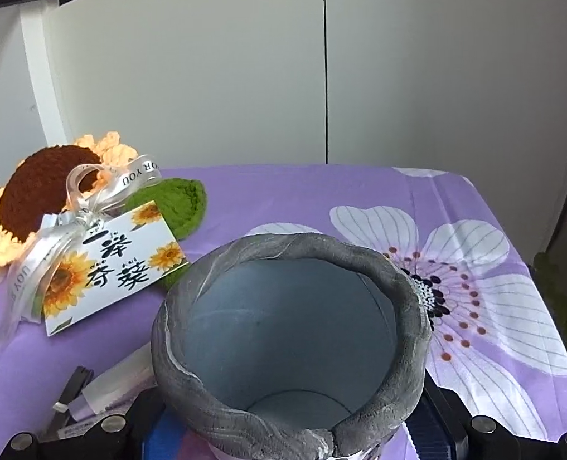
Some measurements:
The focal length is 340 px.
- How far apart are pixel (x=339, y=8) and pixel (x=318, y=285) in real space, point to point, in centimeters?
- around 51.0 centimeters
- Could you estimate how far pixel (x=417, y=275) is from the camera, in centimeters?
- around 22.8 centimeters
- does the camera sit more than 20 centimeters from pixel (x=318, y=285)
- nope
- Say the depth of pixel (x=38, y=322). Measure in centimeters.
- around 20.0 centimeters
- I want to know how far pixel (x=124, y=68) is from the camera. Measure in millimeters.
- around 528 millimeters
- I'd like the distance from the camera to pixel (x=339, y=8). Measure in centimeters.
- around 45.2 centimeters
